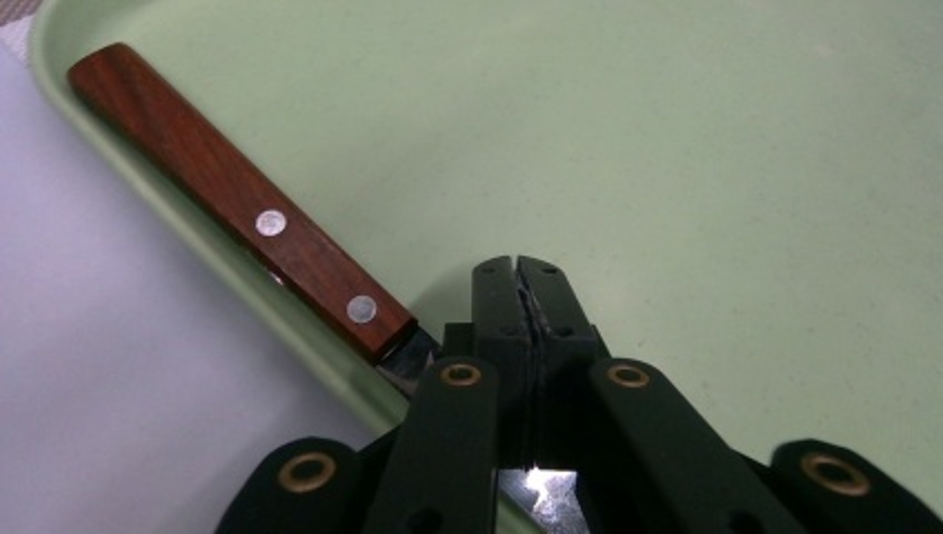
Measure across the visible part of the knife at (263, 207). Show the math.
Real size ≈ 1.4 cm
Endpoints: (234, 238), (280, 190)
Size in the image = √((280 - 234)² + (238 - 190)²) = 66 px
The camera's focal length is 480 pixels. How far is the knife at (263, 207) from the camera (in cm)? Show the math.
Distance = focal length × real size / size in the image = 480 × 1.4 / 66 = 10.2 cm
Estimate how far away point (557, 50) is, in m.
0.156
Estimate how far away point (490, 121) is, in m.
0.140
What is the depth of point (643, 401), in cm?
6.6
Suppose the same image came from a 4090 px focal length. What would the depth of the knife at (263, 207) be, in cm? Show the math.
Distance = focal length × real size / size in the image = 4090 × 1.4 / 66 = 86.8 cm
